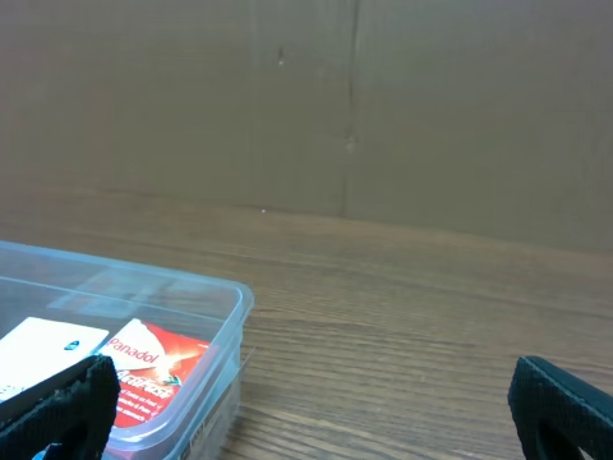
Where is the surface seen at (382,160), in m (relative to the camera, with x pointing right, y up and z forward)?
(0.108, 0.099, 0.590)

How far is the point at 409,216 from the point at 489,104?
0.187m

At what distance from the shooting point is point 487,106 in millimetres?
525

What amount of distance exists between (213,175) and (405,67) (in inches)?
13.15

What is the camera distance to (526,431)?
0.088 metres

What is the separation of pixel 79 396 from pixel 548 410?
0.092 meters

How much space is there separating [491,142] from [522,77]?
0.280ft

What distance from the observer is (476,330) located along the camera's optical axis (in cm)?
40.5

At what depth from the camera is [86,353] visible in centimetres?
30.4

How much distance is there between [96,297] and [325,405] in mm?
200

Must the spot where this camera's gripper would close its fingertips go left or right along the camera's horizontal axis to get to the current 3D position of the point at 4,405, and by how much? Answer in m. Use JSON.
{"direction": "left", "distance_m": 0.050}

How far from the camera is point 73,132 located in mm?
702

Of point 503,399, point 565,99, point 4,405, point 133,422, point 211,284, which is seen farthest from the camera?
point 565,99

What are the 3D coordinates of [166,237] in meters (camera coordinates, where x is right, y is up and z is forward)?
(-0.195, -0.010, 0.578)

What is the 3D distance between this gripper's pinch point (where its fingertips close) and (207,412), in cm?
16.6

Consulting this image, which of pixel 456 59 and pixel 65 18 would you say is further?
pixel 65 18

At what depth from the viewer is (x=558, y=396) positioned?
7.6cm

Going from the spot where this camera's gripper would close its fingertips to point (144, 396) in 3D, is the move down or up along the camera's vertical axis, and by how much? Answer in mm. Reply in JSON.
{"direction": "down", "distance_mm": 62}

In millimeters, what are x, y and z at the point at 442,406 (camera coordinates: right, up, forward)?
(106, -137, 320)

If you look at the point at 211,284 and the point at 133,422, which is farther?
the point at 211,284

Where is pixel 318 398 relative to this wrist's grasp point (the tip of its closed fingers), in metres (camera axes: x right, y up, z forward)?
(0.010, -0.098, 0.232)

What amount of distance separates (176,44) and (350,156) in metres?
0.297

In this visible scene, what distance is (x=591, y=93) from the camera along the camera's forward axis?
0.489 m

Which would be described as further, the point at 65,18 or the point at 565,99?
the point at 65,18

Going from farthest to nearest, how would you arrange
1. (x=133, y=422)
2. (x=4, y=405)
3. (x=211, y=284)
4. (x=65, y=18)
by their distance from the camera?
(x=65, y=18) > (x=211, y=284) > (x=133, y=422) > (x=4, y=405)

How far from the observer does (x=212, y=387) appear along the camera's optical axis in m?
0.237

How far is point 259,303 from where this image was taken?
0.440 metres
